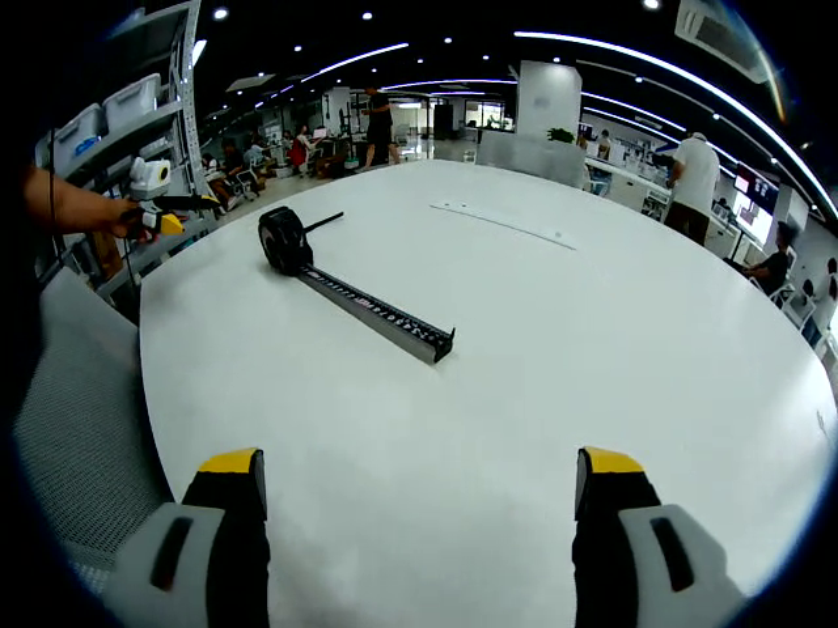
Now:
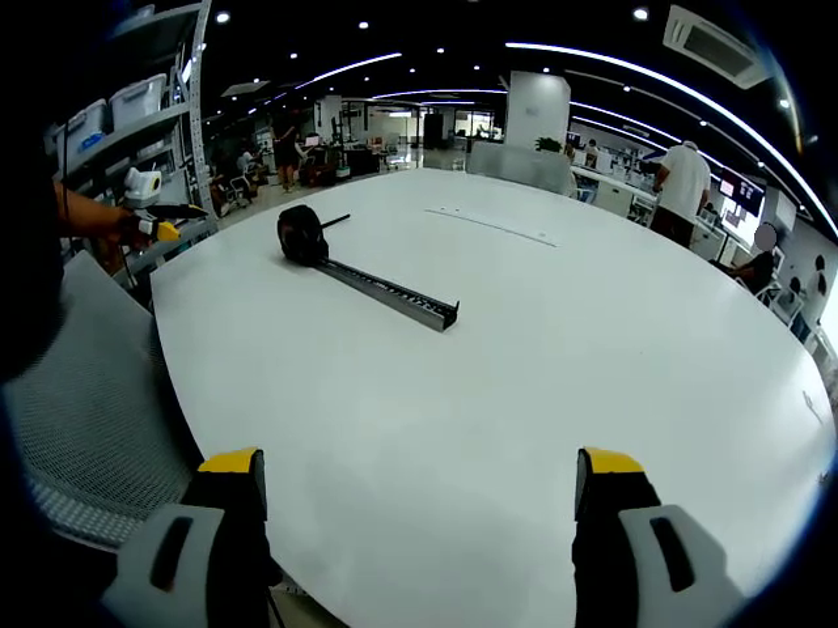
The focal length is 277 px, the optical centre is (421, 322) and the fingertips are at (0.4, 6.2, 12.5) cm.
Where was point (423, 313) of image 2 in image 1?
[413, 340]
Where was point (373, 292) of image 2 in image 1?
[357, 311]
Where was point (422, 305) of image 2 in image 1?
[411, 330]
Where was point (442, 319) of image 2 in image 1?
[433, 350]
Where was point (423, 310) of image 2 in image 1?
[413, 337]
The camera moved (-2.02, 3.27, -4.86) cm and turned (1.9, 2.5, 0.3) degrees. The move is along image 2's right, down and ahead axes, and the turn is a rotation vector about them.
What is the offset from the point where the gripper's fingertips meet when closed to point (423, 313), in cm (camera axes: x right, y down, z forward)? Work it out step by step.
In image 1: (413, 340)
Lens distortion: small
With the camera's turn undone = (413, 340) rotated by (-1.9, -2.5, -0.3) degrees = (401, 349)
Parallax in y = 349 − 313 = 36 px
Pixels from centre = 349 − 322 = 27 px
Depth = (focal length × move down − pixels from centre × move ahead) ÷ parallax = (277 × 3.27 − 27 × (-4.86)) ÷ 36 = (905.79 − (-131.22)) ÷ 36 = 1037.01 ÷ 36 = 28.8 cm
Right of the camera = (x − centre x) × depth ÷ focal length = (423 − 421) × 28.8 ÷ 277 = 0.2 cm
Down from the camera = (y − centre y) × depth ÷ focal length = (313 − 322) × 28.8 ÷ 277 = -0.9 cm
From the fingertips = (right, down, depth) − fingertips = (0.2, -0.9, 28.8) − (0.4, 6.2, 12.5) = (-0.2, -7.1, 16.3) cm
Between the fingers? no
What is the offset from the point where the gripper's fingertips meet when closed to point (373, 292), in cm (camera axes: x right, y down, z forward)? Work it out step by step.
In image 1: (357, 311)
Lens distortion: small
With the camera's turn undone = (357, 311) rotated by (-1.9, -2.5, -0.3) degrees = (344, 320)
Parallax in x = 344 − 373 = -29 px
Pixels from centre = 344 − 421 = -77 px
Depth = (focal length × move right − pixels from centre × move ahead) ÷ parallax = (277 × (-2.02) − (-77) × (-4.86)) ÷ (-29) = (-559.54 − 374.22) ÷ (-29) = -933.76 ÷ (-29) = 32.2 cm
Right of the camera = (x − centre x) × depth ÷ focal length = (373 − 421) × 32.2 ÷ 277 = -5.6 cm
Down from the camera = (y − centre y) × depth ÷ focal length = (292 − 322) × 32.2 ÷ 277 = -3.5 cm
From the fingertips = (right, down, depth) − fingertips = (-5.6, -3.5, 32.2) − (0.4, 6.2, 12.5) = (-6.0, -9.7, 19.7) cm
Between the fingers? no
